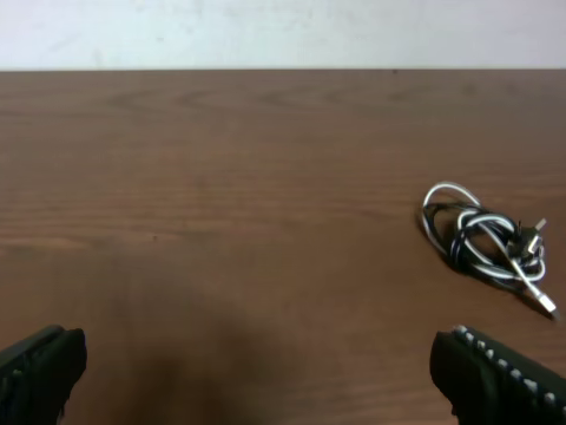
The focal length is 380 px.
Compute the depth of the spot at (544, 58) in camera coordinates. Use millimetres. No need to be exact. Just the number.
712
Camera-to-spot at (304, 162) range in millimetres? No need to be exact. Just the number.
415
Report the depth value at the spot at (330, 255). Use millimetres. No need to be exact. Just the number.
320
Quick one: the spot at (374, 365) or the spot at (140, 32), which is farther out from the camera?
spot at (140, 32)
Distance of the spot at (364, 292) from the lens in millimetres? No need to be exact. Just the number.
297
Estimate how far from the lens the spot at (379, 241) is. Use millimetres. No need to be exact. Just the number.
340
